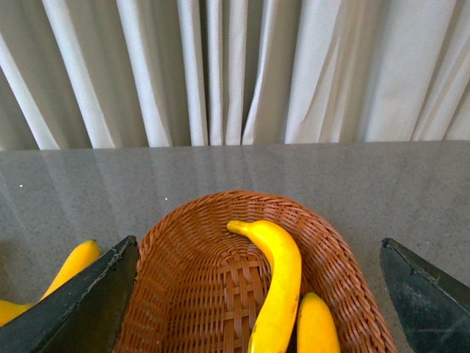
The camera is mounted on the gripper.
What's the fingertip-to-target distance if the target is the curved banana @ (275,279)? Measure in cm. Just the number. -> 21.8
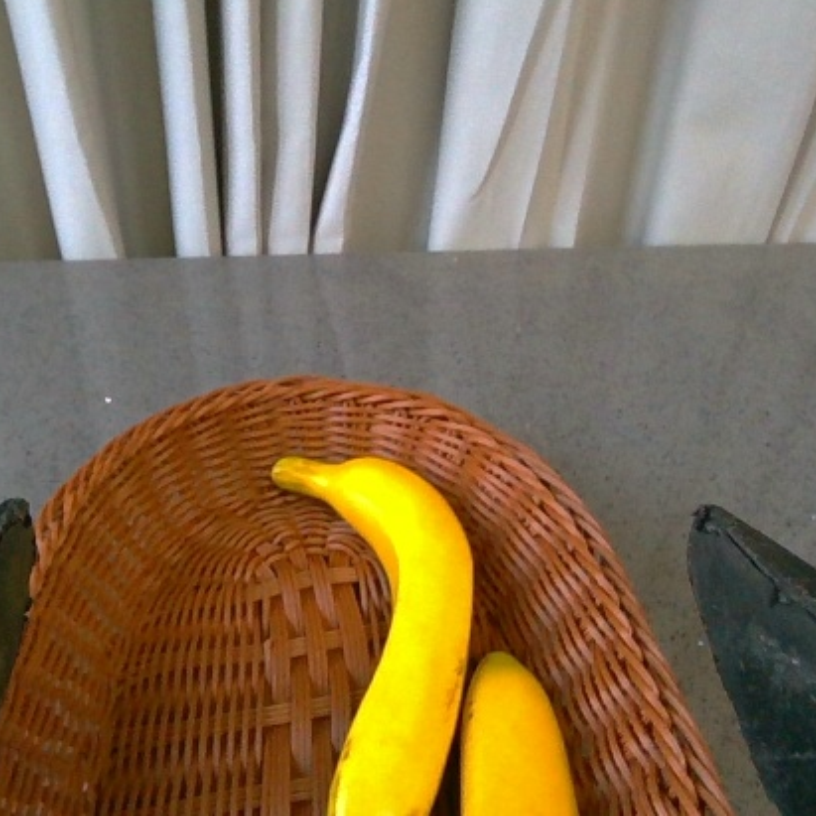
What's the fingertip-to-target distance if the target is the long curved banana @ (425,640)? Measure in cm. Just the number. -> 20.9
